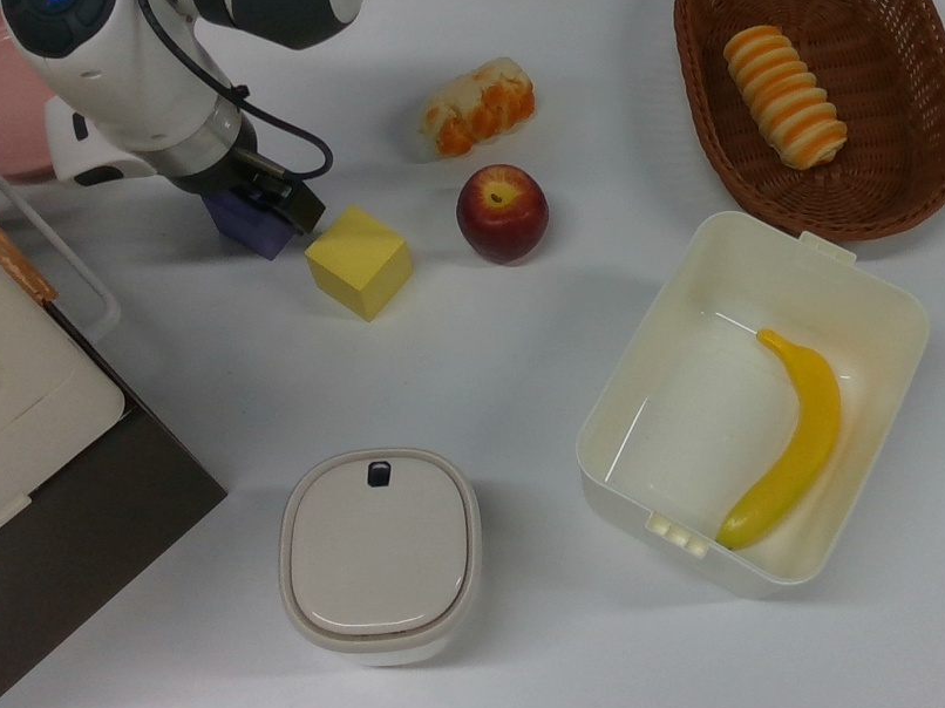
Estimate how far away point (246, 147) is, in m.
0.767
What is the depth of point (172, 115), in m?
0.659
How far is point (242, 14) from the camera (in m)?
0.638
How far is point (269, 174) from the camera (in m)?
0.808
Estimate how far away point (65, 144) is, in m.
0.710
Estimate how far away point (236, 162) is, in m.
0.762
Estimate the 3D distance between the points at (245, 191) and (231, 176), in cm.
5.7
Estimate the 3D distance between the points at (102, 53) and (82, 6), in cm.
2.6
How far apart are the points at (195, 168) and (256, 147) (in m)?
0.072
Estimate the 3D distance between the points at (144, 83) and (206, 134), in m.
0.084
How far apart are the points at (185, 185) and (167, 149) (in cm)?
8.4
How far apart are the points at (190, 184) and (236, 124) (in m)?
0.069
